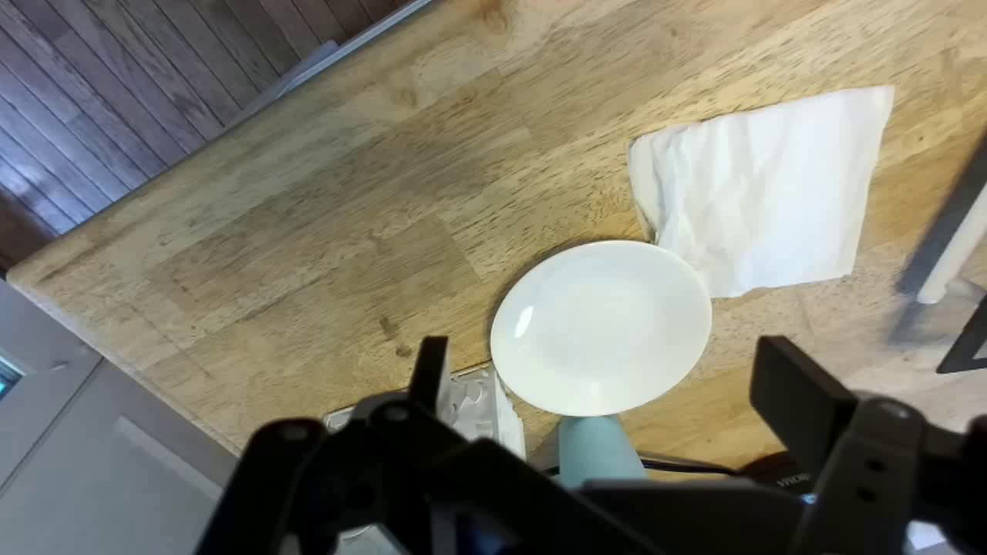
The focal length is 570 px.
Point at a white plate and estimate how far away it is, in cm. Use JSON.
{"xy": [604, 314], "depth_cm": 43.7}
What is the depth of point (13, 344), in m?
1.090
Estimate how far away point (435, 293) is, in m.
0.424
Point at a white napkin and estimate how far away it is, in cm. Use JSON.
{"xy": [752, 178], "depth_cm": 37.7}
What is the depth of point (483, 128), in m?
0.356
